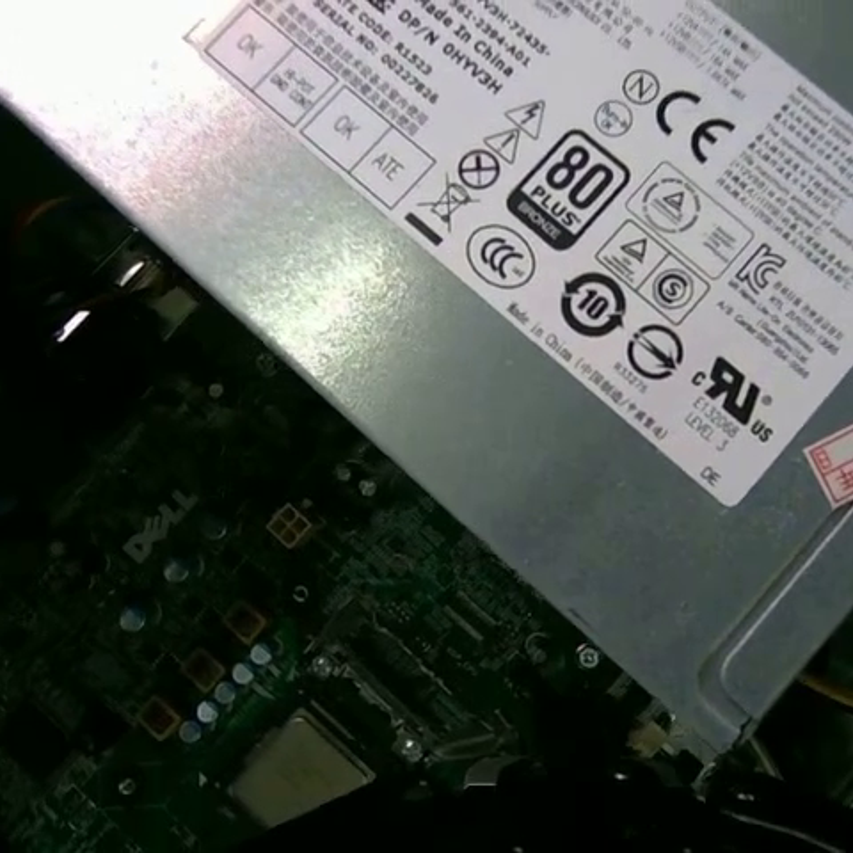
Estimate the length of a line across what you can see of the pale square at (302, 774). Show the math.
Real size ≈ 3.3 cm
Edges: (257, 820), (336, 741)
Apparent size = √((336 - 257)² + (820 - 741)²) = 112 px
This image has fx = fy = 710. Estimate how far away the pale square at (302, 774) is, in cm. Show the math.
Depth = focal length · real size / apparent size = 710 · 3.3 / 112 = 20.9 cm
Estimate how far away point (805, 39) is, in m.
0.08
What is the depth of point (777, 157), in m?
0.08
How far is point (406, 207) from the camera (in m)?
0.08
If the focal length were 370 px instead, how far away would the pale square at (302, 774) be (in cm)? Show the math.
Depth = focal length · real size / apparent size = 370 · 3.3 / 112 = 10.9 cm
